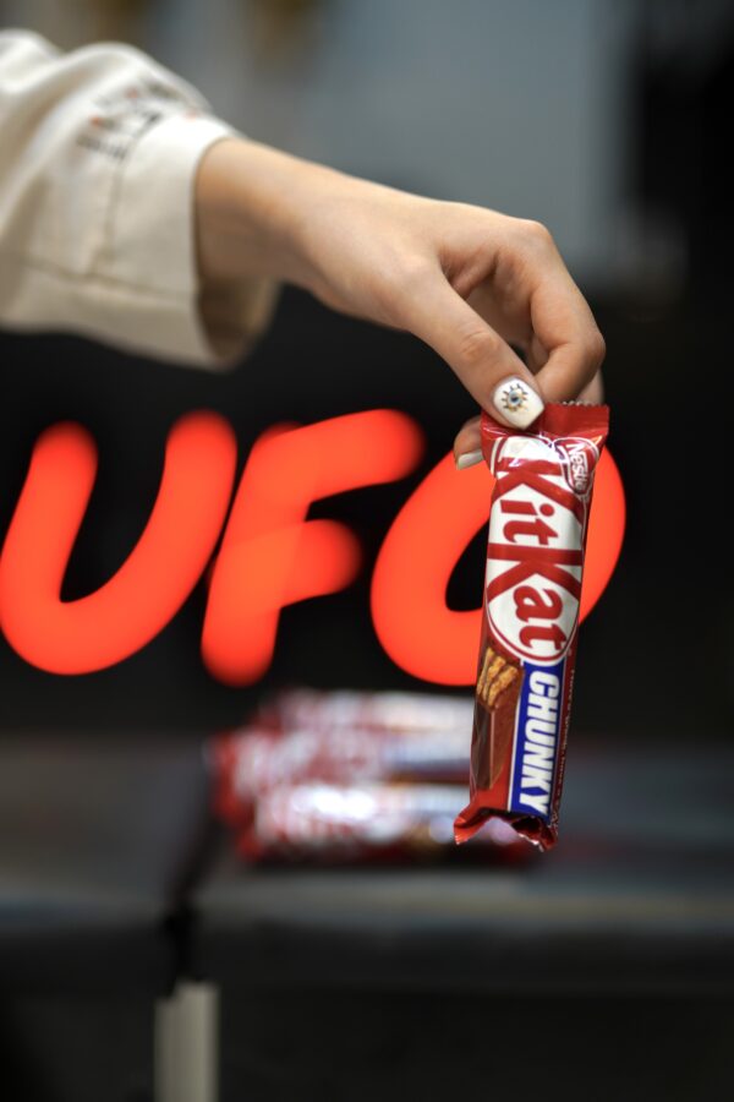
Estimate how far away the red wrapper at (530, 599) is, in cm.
52.0
